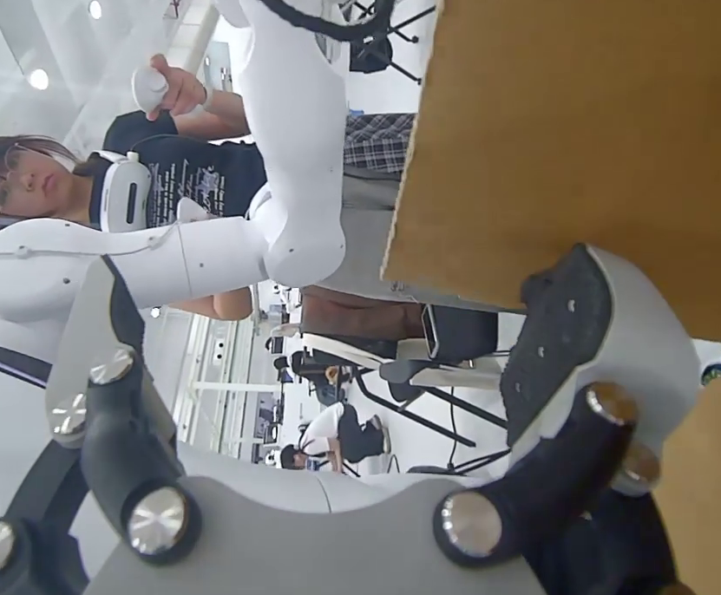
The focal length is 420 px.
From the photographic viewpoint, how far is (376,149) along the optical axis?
2.453ft

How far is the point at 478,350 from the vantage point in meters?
1.02

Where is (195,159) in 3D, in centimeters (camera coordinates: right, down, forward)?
(-29.3, -23.9, 68.3)

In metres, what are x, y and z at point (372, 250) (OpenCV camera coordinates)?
(0.015, -0.081, 0.717)

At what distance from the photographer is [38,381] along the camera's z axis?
0.33 m

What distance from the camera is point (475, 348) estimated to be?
3.336 ft

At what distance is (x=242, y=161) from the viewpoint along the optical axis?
705 millimetres

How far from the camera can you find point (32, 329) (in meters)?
0.38

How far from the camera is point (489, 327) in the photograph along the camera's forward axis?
997 millimetres

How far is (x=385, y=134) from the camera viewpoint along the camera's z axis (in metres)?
0.75

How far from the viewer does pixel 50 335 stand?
38.4cm
